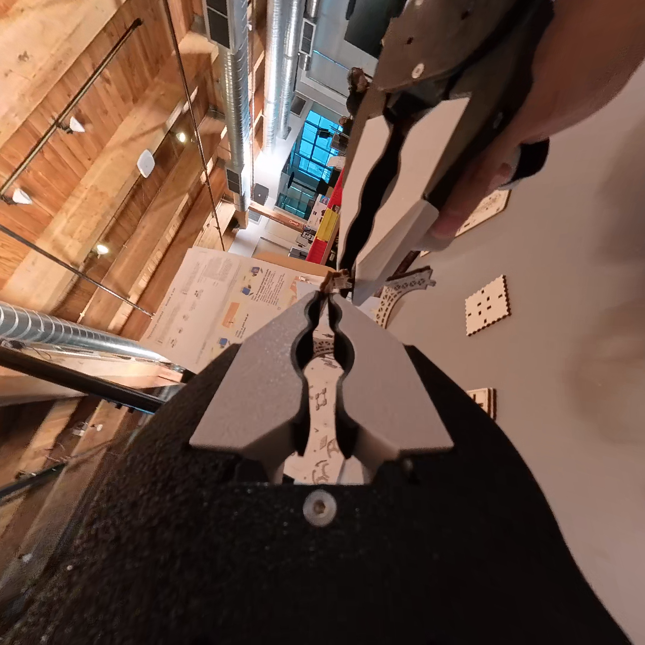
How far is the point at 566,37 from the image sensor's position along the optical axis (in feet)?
0.36

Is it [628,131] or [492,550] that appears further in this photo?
[628,131]

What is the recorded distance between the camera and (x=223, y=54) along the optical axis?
339.1cm

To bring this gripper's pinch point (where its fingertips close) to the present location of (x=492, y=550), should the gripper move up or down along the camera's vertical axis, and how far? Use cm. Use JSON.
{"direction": "down", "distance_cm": 5.2}

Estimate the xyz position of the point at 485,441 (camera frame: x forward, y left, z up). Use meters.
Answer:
(0.066, -0.040, -0.029)

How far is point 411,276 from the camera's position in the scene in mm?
150

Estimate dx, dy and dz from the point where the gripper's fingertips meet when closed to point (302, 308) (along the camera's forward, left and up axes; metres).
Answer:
(-0.035, 0.009, -0.008)

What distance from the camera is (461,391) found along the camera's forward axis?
3.11 inches

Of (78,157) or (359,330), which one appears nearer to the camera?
(359,330)

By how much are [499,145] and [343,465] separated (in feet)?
1.41

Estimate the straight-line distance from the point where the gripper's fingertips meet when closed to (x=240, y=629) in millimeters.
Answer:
129

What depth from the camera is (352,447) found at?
72 mm

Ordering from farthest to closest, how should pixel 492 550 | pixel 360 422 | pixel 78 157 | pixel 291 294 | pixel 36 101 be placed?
1. pixel 78 157
2. pixel 36 101
3. pixel 291 294
4. pixel 360 422
5. pixel 492 550

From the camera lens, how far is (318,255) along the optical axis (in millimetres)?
2062

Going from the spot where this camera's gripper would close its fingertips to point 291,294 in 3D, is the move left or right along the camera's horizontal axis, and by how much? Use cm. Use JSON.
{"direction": "left", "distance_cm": 6.7}

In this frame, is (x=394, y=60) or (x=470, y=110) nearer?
(x=470, y=110)

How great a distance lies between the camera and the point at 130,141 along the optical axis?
3.18 meters

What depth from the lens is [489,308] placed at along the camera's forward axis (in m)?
0.25

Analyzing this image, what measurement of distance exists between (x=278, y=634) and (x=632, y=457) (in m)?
0.18

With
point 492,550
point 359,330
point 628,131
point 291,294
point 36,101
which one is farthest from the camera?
point 36,101

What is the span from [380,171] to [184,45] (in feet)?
17.17

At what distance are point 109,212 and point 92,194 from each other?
23.2cm

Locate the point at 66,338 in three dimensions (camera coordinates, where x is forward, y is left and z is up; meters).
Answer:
(2.540, 2.401, -0.153)

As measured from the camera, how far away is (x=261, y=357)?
0.09 metres

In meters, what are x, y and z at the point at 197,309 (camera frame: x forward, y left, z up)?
(0.642, 0.296, 0.031)

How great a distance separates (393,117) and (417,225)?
0.07 m

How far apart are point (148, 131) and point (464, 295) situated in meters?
4.35
